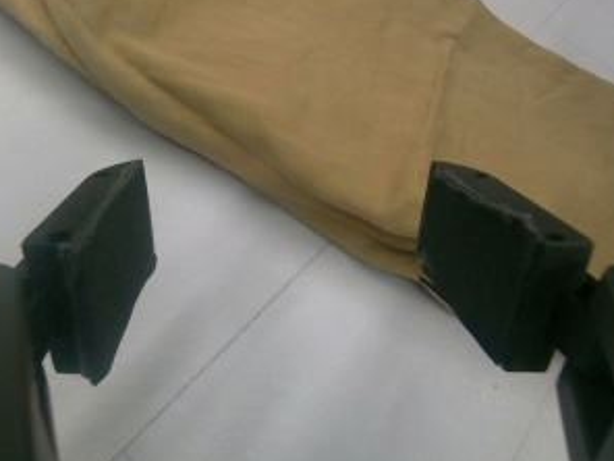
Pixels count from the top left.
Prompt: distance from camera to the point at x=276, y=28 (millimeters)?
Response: 207 mm.

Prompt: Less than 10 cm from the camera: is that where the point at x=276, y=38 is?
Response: No.

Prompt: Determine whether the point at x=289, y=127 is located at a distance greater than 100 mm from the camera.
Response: Yes.

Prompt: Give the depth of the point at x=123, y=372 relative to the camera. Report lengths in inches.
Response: 5.2 in.

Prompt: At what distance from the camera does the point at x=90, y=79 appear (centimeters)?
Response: 17.7 cm.

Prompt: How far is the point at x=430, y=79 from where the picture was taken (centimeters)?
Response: 21.8 cm.

